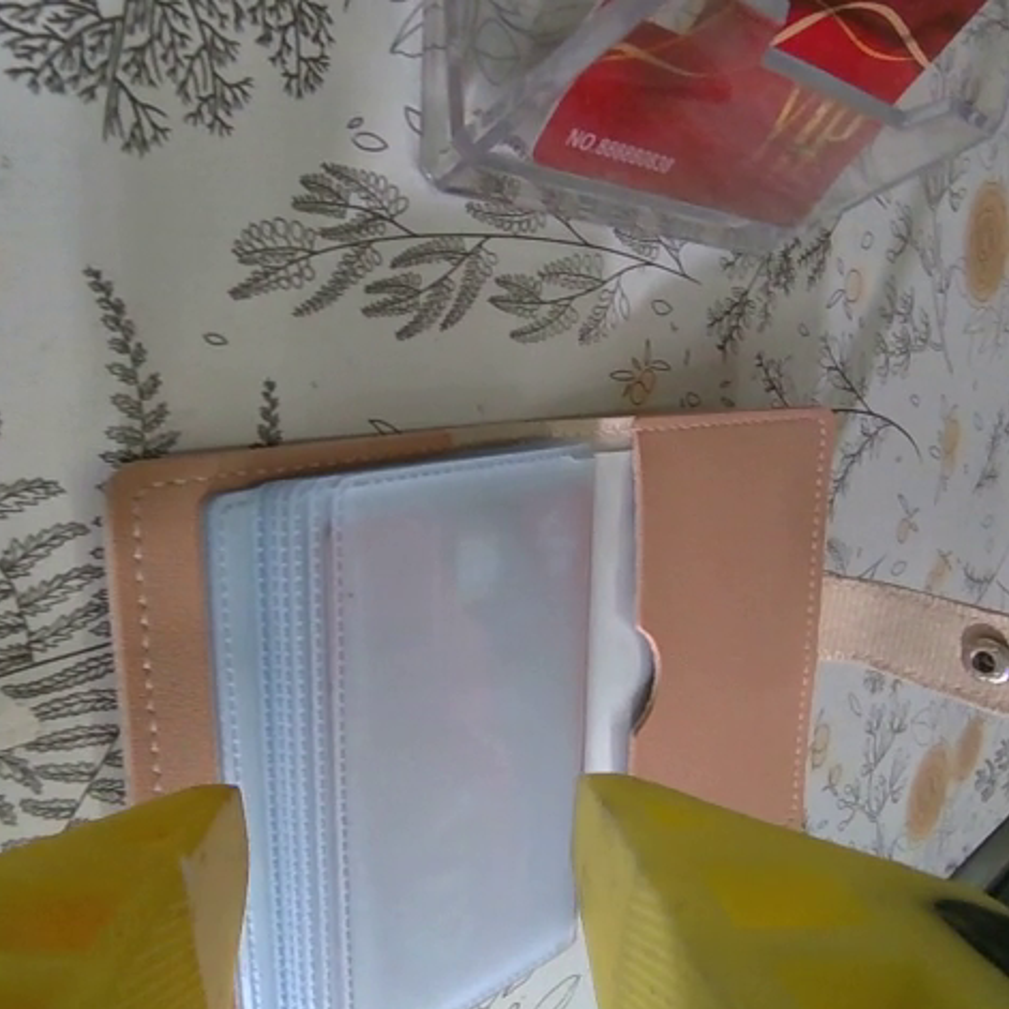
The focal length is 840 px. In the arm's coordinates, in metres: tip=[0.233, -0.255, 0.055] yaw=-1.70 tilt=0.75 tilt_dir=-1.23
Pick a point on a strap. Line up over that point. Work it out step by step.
Strap: at (984, 658)
Where the gripper would land: (279, 743)
Gap right in the picture: about 0.143 m
Gap up in the picture: about -0.009 m, after correcting for the viewing angle (in raw pixels, the point is above the landing spot)
Picture right, in the arm's axes = (cos(yaw), sin(yaw)) = (cos(-1.70), sin(-1.70)) = (-0.129, -0.992)
Picture up, in the arm's axes = (-sin(yaw), cos(yaw)) = (0.992, -0.129)
Move = gap right * picture right + gap up * picture up = 0.143 * (-0.129, -0.992) + (-0.009) * (0.992, -0.129) = (-0.027, -0.141) m
Target = tip + move = (0.233, -0.255) + (-0.027, -0.141) = (0.206, -0.396) m
Distance to move = sqrt((-0.027)^2 + (-0.141)^2) = 0.144 m
Already lined up (within 0.02 m)? 0.144 >= 0.02, so no
